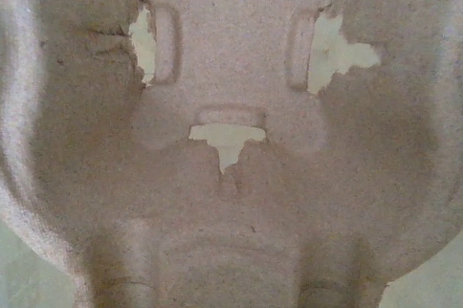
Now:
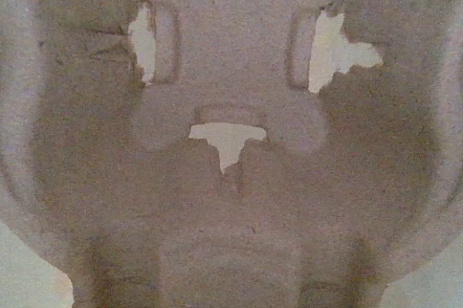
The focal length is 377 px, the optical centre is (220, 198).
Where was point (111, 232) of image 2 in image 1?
moved
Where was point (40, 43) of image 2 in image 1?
moved
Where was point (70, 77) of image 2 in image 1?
moved
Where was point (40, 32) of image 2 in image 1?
moved
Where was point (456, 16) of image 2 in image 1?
moved
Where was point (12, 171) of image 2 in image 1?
moved
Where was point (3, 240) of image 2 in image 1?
hidden
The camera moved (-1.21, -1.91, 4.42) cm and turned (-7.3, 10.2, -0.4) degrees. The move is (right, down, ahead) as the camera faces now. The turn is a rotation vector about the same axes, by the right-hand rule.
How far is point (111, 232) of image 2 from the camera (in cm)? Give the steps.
Match in image 1: it moved, so can't triangulate
Estimated depth ≈ 8.4 cm
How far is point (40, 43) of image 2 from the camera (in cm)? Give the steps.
Match in image 1: it moved, so can't triangulate
Estimated depth ≈ 6.8 cm
